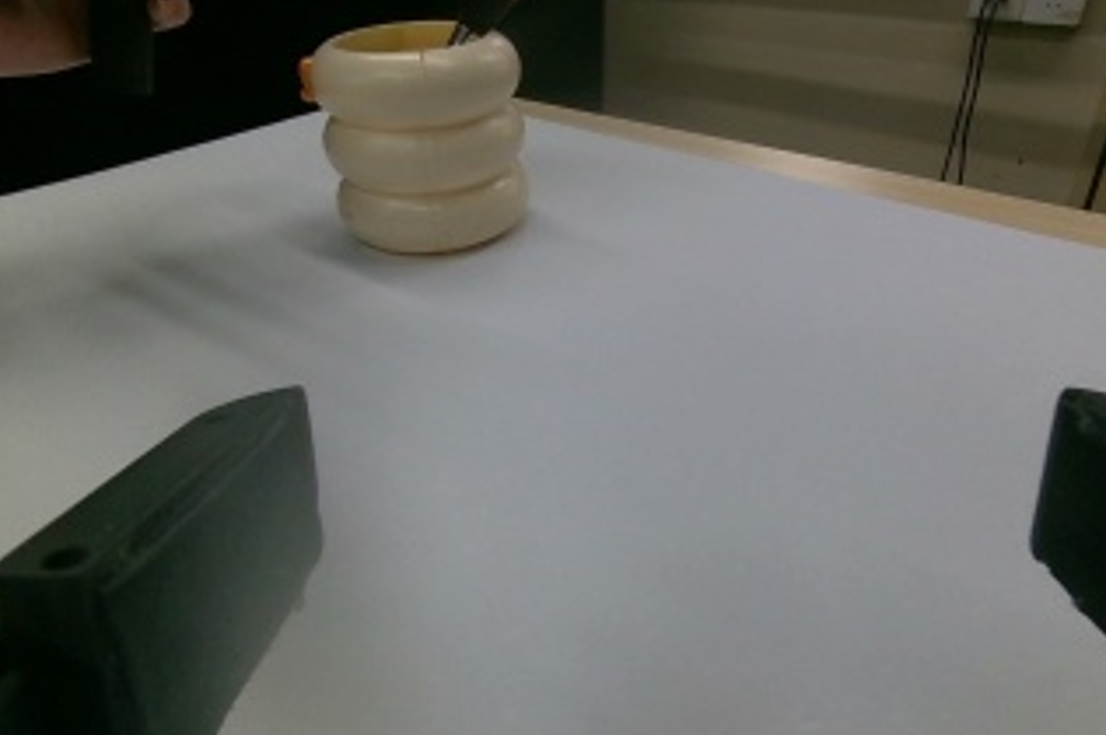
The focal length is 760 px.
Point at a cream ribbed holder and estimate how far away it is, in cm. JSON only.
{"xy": [425, 131], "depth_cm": 35.4}
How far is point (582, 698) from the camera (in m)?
0.182
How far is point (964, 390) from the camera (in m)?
0.279
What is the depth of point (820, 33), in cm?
143.4
